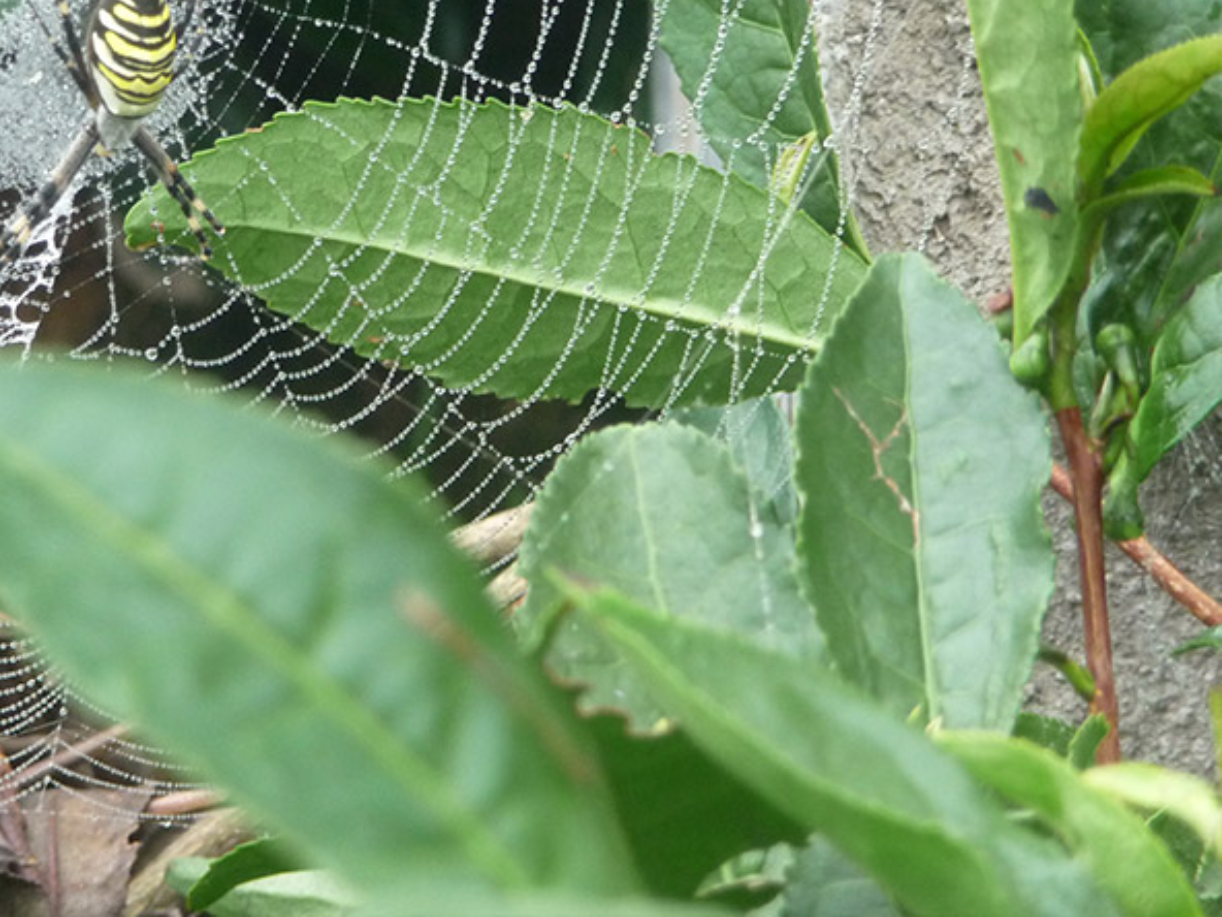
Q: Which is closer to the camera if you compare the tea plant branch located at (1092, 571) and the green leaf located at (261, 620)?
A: the green leaf
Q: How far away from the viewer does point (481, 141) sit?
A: 0.37 meters
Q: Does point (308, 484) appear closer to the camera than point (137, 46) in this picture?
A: yes
